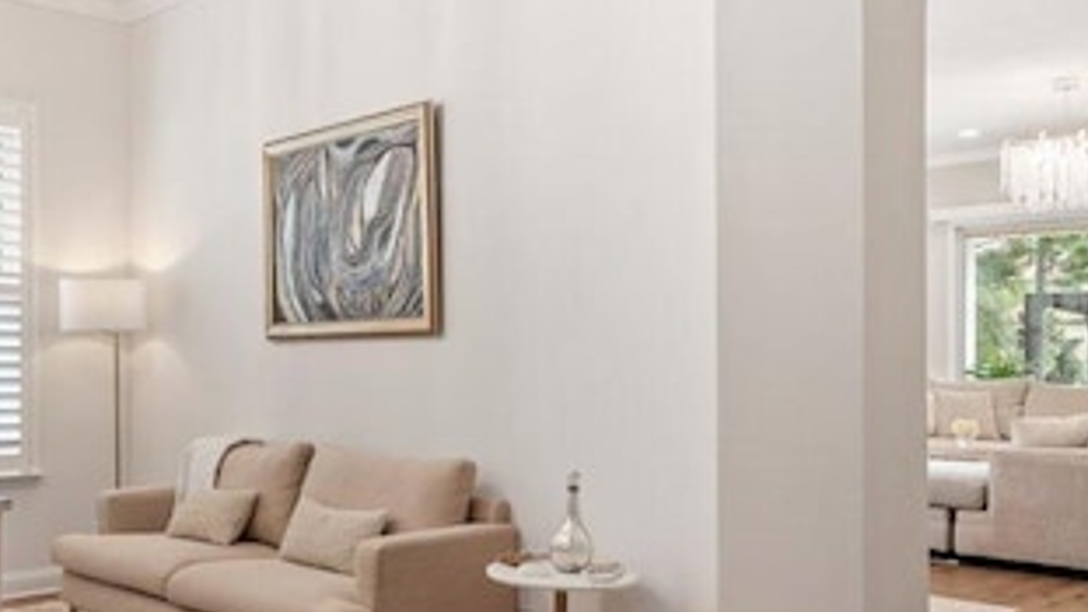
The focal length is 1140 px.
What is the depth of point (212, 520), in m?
4.602
